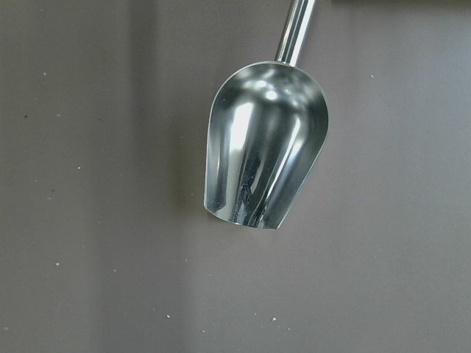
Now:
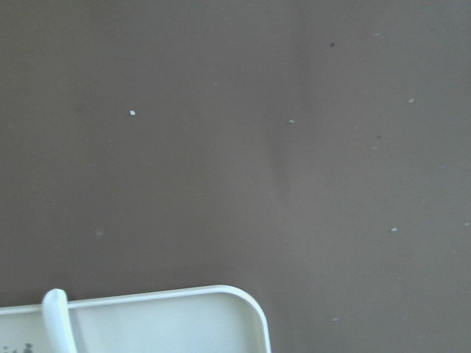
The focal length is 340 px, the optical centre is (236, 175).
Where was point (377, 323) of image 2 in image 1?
[41, 337]
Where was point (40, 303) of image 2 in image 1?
out of view
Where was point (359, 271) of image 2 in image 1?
[29, 292]
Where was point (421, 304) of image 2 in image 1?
[76, 327]
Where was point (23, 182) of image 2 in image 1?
out of view
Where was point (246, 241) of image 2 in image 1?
out of view
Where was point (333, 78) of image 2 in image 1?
[22, 141]
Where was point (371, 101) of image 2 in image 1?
[48, 163]
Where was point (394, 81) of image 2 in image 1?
[66, 151]
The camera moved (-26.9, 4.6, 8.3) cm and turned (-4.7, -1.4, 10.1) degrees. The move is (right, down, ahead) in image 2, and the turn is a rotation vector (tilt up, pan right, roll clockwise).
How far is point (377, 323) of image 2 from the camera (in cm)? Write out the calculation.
In image 1: (41, 337)
Lens distortion: small
With the camera's turn undone = (41, 337) rotated by (4.7, 1.4, -10.1) degrees = (86, 331)
Parallax in x = 86 - 377 = -291 px
Pixels from centre = 86 - 236 = -150 px
Depth = (focal length × move right - pixels from centre × move ahead) / parallax = (340 × (-26.9) - (-150) × 8.3) / (-291) = (-9146 - (-1245)) / (-291) = -7901 / (-291) = 27.2 cm
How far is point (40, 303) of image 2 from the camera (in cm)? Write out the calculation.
In image 1: out of view, so can't triangulate
Depth by eye ≈ 27.1 cm
